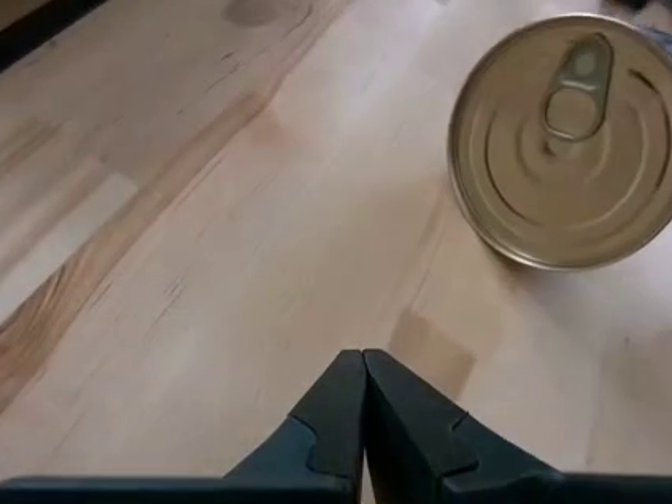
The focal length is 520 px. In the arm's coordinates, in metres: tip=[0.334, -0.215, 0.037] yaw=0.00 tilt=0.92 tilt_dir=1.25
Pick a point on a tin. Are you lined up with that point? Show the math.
Tin: pixel (590, 116)
Spot straight below the gripper: (294, 424)
Error right in the picture ≈ 0.076 m
Error up in the picture ≈ 0.091 m
Picture right, in the arm's axes = (cos(yaw), sin(yaw)) = (cos(0.00), sin(0.00)) = (1.000, 0.000)
Picture up, in the arm's axes = (-sin(yaw), cos(yaw)) = (0.000, 1.000)
Move = error right · picture right + error up · picture up = 0.076 · (1.000, 0.000) + 0.091 · (0.000, 1.000) = (0.076, 0.091) m
Goal = tip + move = (0.334, -0.215) + (0.076, 0.091) = (0.410, -0.124) m
Length of the move = √(0.076² + 0.091²) = 0.119 m
Lined up (within 0.02 m)? 0.119 ≥ 0.02, so no
